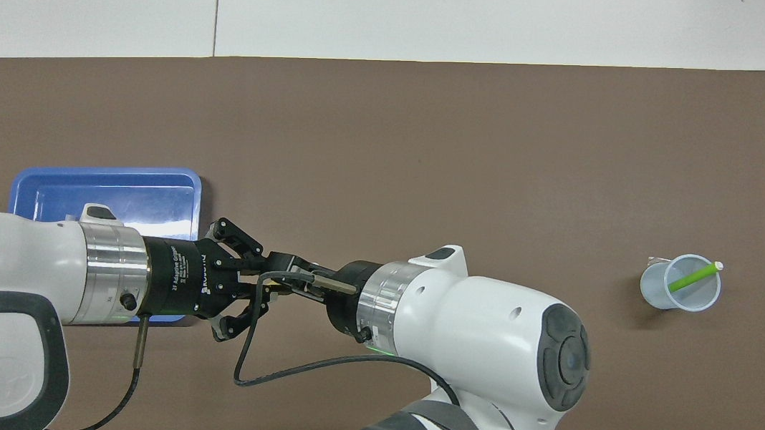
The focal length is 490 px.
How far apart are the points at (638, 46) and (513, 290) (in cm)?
80.5
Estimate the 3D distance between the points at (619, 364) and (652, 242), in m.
0.228
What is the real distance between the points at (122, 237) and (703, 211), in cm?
91.0
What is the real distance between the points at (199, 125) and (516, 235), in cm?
61.4
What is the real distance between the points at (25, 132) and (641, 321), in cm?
117.5
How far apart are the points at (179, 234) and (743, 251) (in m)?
1.016
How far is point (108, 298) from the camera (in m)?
0.409
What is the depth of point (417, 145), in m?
0.919
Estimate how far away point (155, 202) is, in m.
0.887
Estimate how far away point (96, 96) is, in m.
0.924
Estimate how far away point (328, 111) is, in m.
0.925
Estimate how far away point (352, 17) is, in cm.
94.2
